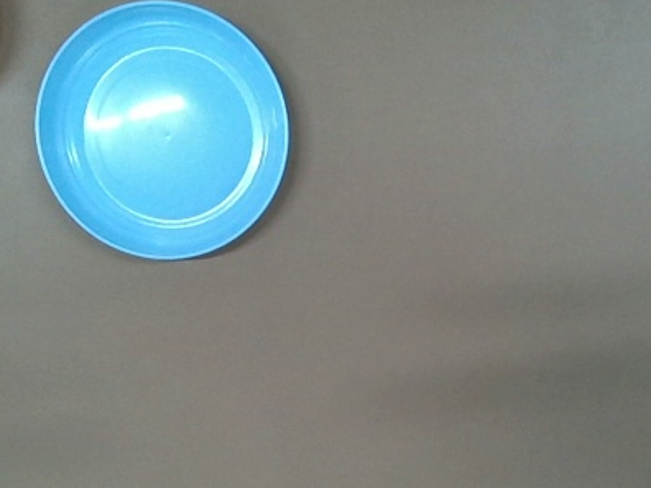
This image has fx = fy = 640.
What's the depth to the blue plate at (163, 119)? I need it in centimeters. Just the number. 51.4
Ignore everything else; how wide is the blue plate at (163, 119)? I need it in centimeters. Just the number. 19.9
